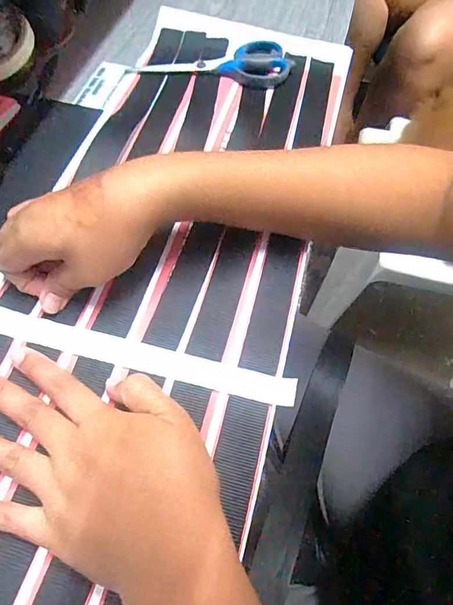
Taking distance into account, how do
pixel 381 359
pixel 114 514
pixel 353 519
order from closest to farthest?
pixel 114 514, pixel 353 519, pixel 381 359

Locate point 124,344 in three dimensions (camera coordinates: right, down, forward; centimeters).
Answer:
(-6.8, 2.8, 28.4)

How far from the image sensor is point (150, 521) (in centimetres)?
19.8

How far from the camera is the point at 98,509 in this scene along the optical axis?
20.7cm

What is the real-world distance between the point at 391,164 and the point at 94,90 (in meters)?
0.304

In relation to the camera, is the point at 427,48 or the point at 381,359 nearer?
the point at 381,359

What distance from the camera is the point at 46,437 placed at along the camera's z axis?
0.787 feet

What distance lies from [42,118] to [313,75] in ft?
0.930

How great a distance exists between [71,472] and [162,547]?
0.064 meters

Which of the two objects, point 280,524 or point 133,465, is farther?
point 280,524

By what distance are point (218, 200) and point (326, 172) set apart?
7.5 centimetres

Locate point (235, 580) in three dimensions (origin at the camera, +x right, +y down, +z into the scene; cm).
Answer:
(0.4, 12.5, 19.2)

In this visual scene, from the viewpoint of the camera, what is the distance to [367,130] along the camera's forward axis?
2.637 feet

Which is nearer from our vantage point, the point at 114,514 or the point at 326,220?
the point at 114,514

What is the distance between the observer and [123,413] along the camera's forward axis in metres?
0.238

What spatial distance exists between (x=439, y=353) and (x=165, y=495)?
0.981m

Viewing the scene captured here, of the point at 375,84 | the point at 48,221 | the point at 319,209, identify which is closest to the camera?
the point at 48,221

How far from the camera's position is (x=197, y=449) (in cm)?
22.5

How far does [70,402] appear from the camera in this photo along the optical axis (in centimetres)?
24.9

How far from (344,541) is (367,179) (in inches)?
12.71

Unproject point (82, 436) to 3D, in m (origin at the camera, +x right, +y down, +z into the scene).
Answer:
(-0.078, 0.073, 0.232)

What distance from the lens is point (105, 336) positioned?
11.25 inches

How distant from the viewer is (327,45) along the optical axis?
1.506 ft
